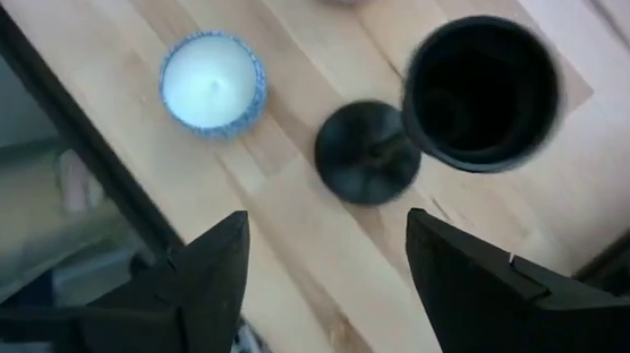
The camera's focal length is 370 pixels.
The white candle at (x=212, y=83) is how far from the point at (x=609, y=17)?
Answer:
About 26.4 cm apart.
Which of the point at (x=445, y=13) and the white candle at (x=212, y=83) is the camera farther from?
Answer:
The point at (x=445, y=13) is deeper.
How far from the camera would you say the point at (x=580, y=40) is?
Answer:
The camera is 24.9 cm from the point at (x=580, y=40).
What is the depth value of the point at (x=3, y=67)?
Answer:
Roughly 26.4 cm from the viewpoint.
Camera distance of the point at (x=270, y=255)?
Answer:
Close to 24.1 cm.
